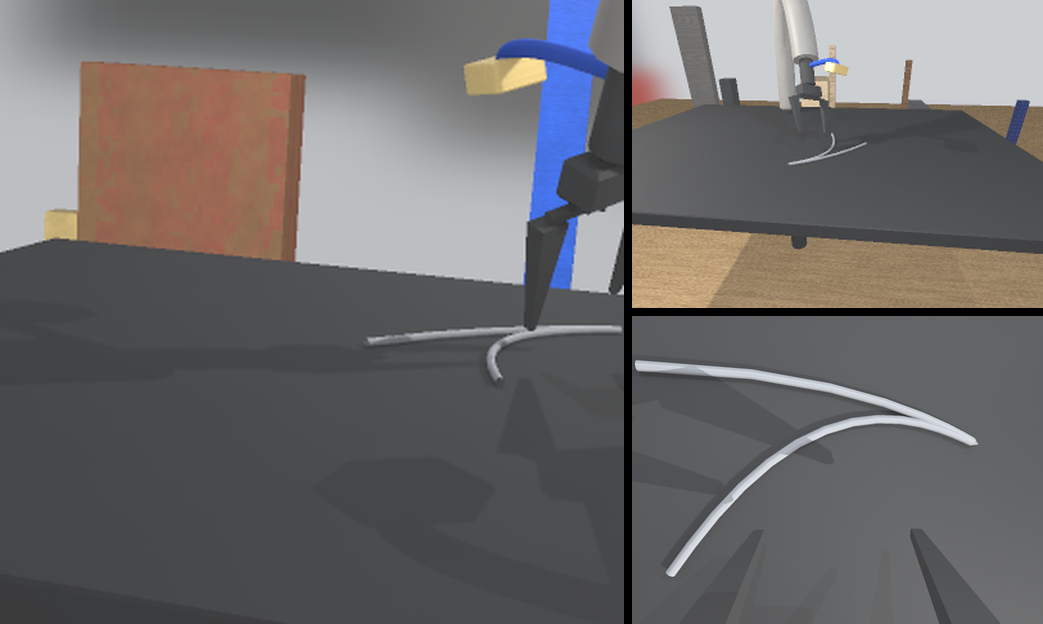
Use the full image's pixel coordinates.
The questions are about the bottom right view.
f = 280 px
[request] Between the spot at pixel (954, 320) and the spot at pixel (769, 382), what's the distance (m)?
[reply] 0.158 m
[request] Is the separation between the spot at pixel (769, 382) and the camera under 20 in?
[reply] yes
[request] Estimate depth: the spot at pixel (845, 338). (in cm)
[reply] 20.6 cm
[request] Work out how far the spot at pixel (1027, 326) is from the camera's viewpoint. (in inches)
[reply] 9.6 in
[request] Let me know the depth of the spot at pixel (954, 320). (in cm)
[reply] 22.6 cm
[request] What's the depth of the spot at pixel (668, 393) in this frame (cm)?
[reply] 18.1 cm
